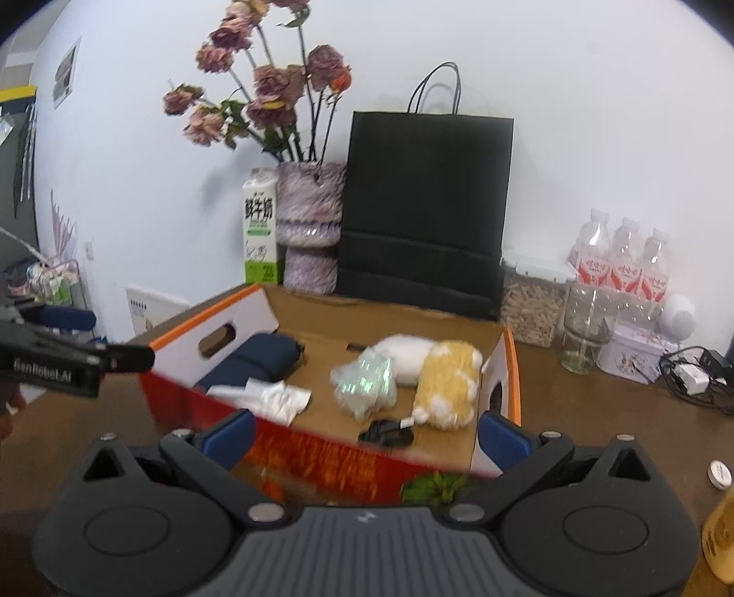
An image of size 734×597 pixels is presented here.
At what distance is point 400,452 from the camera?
0.287 m

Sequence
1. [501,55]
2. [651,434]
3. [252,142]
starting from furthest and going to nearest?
[252,142]
[501,55]
[651,434]

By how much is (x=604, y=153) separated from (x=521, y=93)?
170mm

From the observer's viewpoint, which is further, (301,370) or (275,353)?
(301,370)

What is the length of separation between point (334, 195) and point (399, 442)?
0.419m

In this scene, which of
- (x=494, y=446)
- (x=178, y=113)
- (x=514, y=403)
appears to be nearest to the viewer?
(x=494, y=446)

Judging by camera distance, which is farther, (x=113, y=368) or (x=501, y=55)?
(x=501, y=55)

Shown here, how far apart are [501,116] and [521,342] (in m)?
0.377

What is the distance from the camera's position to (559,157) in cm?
44.3

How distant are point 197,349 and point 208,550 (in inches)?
13.30

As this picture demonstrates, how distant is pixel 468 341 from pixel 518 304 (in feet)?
0.466

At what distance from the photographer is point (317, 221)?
21.40 inches

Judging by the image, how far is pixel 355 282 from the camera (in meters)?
0.558

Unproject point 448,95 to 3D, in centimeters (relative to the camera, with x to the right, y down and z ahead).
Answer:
(13.9, -40.6, 47.3)

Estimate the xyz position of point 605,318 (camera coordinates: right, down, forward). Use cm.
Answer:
(35.1, -1.9, 41.7)

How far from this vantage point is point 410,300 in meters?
0.531

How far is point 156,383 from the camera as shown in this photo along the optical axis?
10.05 inches

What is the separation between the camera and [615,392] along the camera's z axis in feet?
1.225

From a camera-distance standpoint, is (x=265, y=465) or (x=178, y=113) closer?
(x=265, y=465)

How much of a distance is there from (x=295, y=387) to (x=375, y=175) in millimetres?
334

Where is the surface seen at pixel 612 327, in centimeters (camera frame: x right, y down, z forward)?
(36.1, -0.6, 41.0)

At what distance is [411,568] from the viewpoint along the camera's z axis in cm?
4.2

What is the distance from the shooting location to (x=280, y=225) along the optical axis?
567mm
